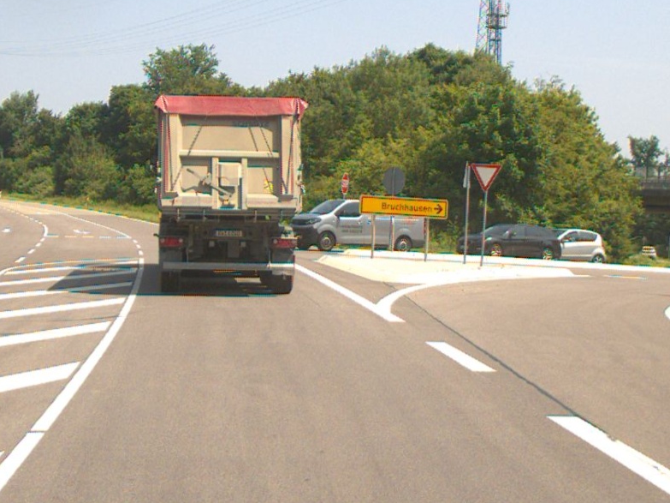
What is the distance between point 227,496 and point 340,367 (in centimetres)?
638

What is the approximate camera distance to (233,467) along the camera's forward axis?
8.22m

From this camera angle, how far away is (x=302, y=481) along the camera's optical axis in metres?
7.83

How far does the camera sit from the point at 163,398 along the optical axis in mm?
11063

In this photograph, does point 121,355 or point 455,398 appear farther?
point 121,355

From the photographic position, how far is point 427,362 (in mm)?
14091

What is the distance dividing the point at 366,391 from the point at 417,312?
9.59m

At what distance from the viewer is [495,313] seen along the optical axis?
21647mm

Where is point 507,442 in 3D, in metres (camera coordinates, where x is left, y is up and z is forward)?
(-1.13, -1.19, 9.17)

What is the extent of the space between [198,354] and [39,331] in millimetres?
3045

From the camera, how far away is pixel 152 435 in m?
9.24

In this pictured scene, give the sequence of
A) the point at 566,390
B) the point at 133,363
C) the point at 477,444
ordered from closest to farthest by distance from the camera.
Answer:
the point at 477,444 → the point at 566,390 → the point at 133,363

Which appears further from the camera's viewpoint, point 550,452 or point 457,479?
point 550,452

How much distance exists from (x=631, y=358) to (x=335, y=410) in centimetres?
592

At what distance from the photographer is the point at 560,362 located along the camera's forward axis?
584 inches

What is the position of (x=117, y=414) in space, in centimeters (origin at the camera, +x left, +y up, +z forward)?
(159, -113, 1006)

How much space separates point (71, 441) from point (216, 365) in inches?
189

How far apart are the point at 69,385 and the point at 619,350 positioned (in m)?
7.36

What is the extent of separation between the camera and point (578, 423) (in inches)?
405

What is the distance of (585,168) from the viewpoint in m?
72.9

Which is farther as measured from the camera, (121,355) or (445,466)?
(121,355)

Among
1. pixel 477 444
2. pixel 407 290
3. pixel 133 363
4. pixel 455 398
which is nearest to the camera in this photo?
pixel 477 444

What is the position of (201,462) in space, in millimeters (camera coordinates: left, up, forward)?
(804, -1207, 8340)
